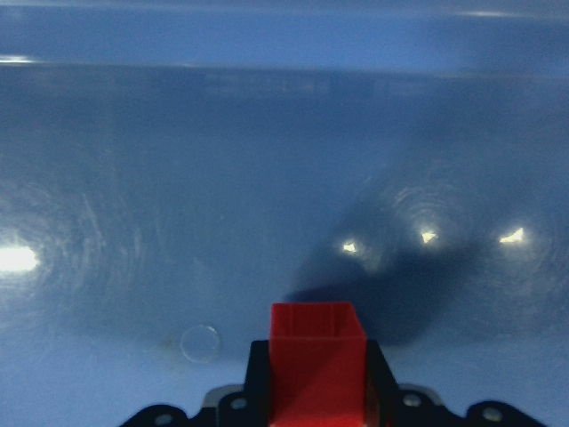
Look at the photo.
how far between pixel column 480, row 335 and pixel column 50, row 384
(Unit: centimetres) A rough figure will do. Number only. 18
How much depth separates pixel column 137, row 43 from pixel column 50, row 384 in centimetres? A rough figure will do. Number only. 3
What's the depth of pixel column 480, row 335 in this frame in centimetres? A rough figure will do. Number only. 17
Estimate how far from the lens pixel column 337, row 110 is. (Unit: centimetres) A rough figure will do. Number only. 16
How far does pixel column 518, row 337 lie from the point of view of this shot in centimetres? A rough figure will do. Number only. 17
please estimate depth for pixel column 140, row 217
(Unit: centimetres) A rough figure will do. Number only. 16
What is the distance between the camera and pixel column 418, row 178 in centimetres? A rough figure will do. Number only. 16
